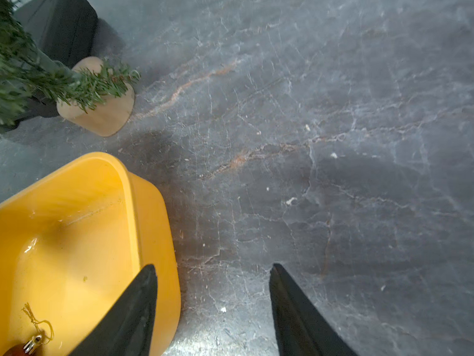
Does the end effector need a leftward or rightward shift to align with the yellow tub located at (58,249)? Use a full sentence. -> Relative to my fingers, the yellow tub is on my left.
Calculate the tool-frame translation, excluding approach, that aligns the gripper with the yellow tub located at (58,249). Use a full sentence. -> To center the yellow tub located at (58,249) on the tool axis, the gripper moves 19 centimeters left and 11 centimeters down.
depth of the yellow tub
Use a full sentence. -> From where the picture was taken, the yellow tub is about 25 centimeters away.
